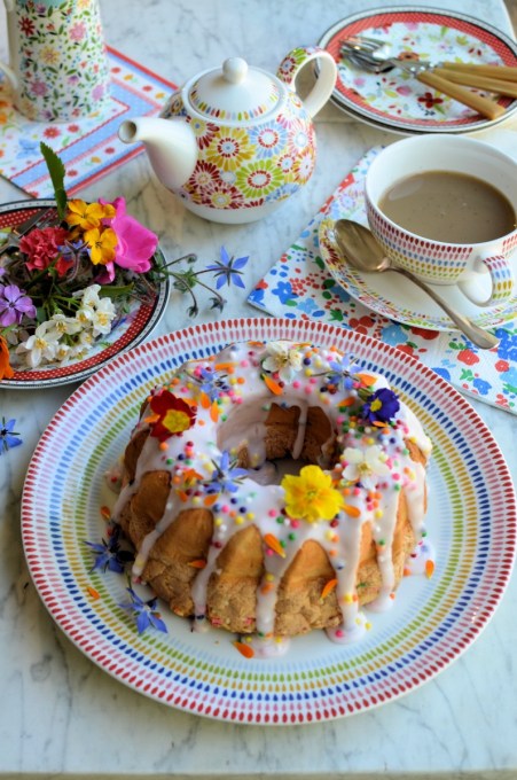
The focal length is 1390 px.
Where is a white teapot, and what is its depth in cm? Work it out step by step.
Pixel: (237, 137)
Opposite edges: (159, 178), (334, 84)
Span in pixels = √((334 - 159)² + (178 - 84)²) = 199 px
True span ≈ 16.3 cm
Depth = focal length · true span / span in pixels = 1390 · 16.3 / 199 = 113.9 cm
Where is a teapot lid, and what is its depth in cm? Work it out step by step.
Pixel: (234, 92)
Opposite edges: (188, 93), (280, 91)
Span in pixels = √((280 - 188)² + (93 - 91)²) = 92 px
True span ≈ 7.5 cm
Depth = focal length · true span / span in pixels = 1390 · 7.5 / 92 = 113.3 cm
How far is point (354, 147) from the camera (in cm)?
129.4
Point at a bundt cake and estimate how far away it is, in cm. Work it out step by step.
Pixel: (274, 492)
Opposite edges: (114, 511), (423, 476)
Span in pixels = √((423 - 114)² + (511 - 476)²) = 311 px
True span ≈ 21.1 cm
Depth = focal length · true span / span in pixels = 1390 · 21.1 / 311 = 94.3 cm
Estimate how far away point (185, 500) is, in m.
0.929
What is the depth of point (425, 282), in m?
1.137
